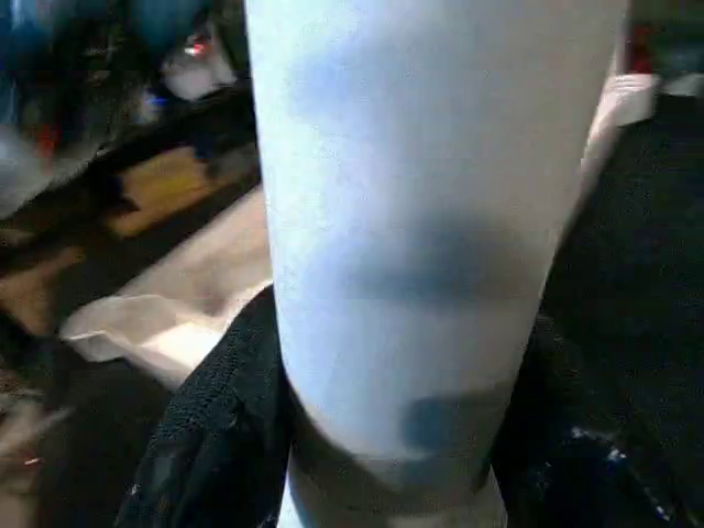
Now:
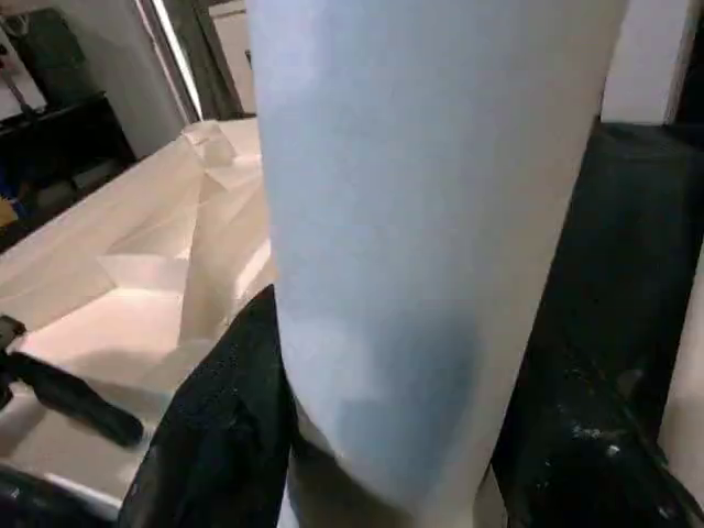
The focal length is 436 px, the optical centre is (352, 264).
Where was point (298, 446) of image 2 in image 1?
on the gripper
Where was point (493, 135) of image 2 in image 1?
out of view
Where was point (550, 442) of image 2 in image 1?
on the gripper
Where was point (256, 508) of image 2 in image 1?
on the gripper
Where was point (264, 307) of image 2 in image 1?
on the gripper
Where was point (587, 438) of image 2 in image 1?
on the gripper
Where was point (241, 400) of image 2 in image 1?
on the gripper
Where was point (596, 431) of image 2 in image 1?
on the gripper
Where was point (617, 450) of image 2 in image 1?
on the gripper
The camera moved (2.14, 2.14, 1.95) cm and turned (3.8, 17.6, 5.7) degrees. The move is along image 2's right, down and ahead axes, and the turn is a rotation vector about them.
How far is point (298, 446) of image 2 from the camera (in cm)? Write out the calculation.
Same point in image 1: it moves with the camera, so can't triangulate
Estimated depth ≈ 7.6 cm
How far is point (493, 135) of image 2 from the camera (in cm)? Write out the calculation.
Same point in image 1: out of view, so can't triangulate
Estimated depth ≈ 4.6 cm
